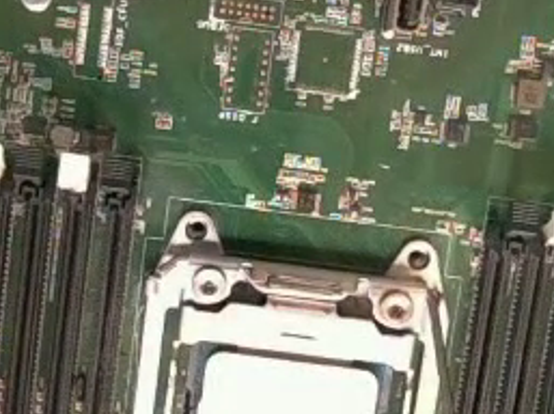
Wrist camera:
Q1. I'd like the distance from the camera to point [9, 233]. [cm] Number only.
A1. 21.2

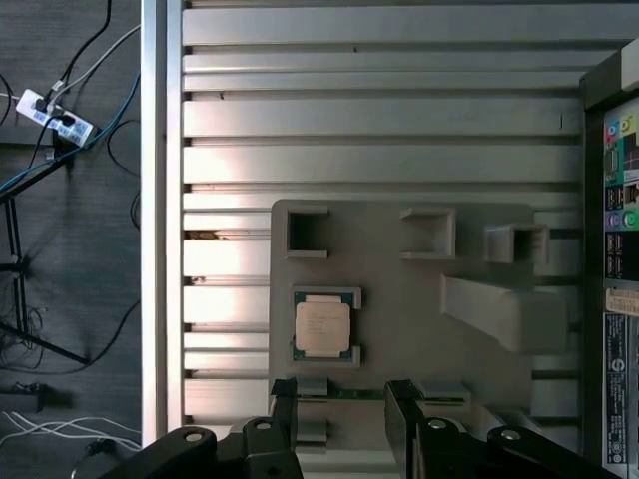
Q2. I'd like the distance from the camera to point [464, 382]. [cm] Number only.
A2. 32.4

